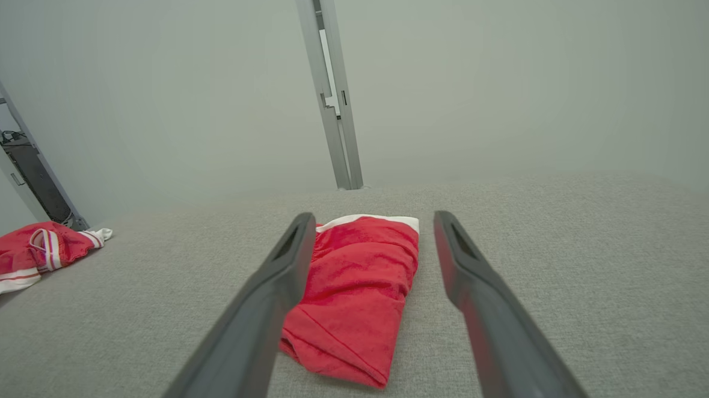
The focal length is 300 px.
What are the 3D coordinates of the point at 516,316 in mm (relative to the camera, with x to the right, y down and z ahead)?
(36, 26, 65)

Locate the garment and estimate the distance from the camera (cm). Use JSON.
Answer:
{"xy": [358, 282], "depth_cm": 24.6}

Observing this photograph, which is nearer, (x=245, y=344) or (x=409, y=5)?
(x=245, y=344)

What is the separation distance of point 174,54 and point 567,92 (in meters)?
0.954

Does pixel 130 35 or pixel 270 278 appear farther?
pixel 130 35

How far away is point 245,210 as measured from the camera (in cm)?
50.1

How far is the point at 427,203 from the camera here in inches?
16.67

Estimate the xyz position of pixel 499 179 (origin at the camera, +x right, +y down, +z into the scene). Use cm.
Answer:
(23.0, -3.1, 46.4)

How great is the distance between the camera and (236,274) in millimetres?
342

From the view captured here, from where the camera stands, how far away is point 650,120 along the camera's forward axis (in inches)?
25.53

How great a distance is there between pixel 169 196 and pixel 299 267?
103.8 centimetres

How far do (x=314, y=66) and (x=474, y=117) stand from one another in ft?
1.334

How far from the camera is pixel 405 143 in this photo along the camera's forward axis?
2.503 feet

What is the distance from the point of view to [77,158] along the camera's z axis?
0.936 meters

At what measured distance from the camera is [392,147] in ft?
2.541

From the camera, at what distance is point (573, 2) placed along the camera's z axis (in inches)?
22.60

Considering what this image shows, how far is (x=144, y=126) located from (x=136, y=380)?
818 mm

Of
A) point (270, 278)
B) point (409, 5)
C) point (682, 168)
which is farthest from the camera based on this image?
point (682, 168)
